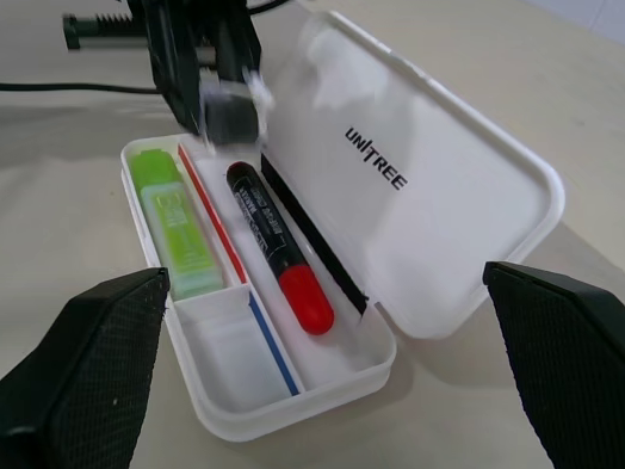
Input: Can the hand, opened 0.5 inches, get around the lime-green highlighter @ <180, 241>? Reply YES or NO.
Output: NO.
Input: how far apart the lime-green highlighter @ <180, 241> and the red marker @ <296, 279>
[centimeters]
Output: Roughly 6.0 centimeters.
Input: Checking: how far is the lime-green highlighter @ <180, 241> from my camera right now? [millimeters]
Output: Roughly 230 millimeters.
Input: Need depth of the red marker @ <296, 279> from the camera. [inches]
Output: I'd say 8.8 inches.
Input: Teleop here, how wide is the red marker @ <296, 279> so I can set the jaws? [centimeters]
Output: It measures about 1.6 centimeters.
